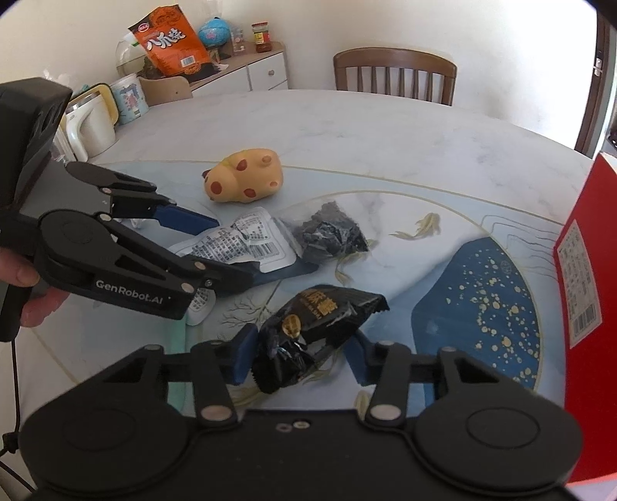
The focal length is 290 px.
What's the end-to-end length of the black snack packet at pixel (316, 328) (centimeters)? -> About 6.4 cm.
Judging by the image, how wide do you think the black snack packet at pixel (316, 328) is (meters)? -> About 0.032 m.
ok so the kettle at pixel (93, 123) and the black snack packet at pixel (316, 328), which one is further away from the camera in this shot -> The kettle.
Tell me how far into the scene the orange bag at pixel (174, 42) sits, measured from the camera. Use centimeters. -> About 53.3 cm.
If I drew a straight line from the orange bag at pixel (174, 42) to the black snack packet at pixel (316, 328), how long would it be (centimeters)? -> About 81.2 cm.
